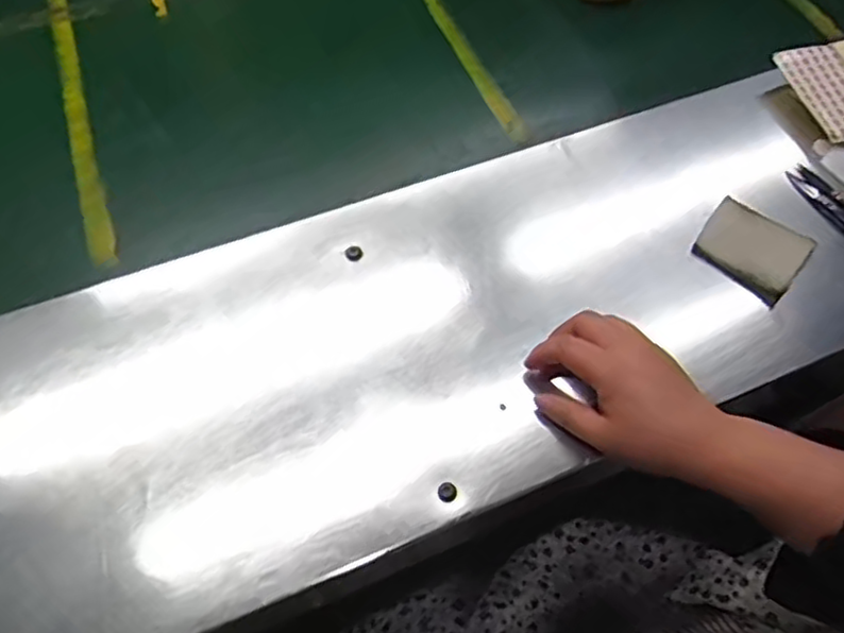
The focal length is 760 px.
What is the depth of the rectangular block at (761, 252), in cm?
56.5
